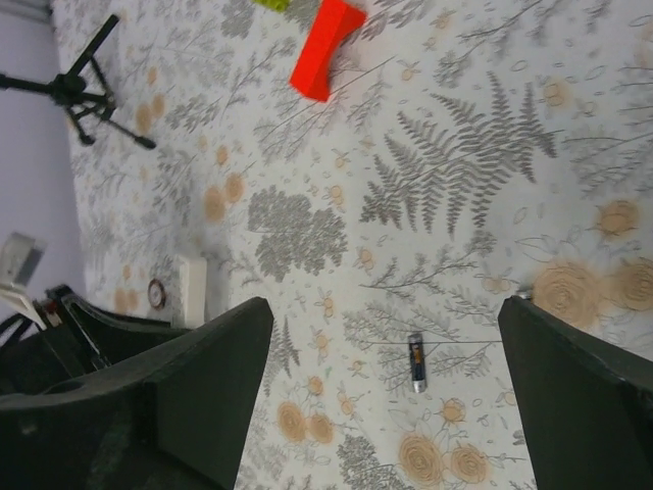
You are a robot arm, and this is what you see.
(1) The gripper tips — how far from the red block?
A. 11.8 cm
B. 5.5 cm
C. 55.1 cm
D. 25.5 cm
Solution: D
